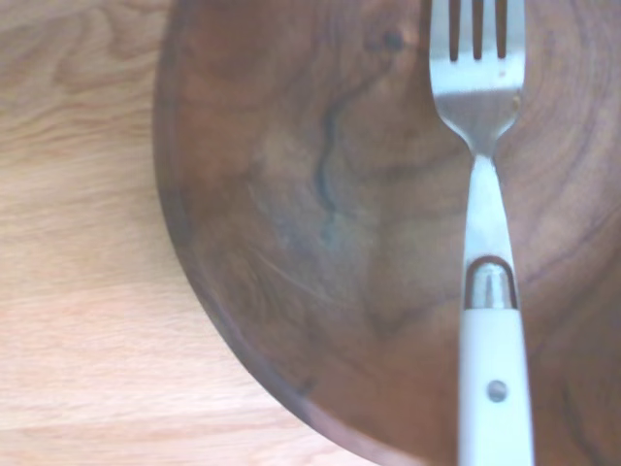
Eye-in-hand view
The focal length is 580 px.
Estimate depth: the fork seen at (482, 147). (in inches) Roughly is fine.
7 inches

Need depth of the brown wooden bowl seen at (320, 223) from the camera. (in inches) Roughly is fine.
8 inches

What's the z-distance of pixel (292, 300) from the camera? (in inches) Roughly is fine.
7 inches

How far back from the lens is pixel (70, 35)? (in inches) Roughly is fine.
8 inches

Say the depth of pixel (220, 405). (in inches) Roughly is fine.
8 inches

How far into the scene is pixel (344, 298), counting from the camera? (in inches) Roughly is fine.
7 inches

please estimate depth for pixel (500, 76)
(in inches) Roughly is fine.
7 inches

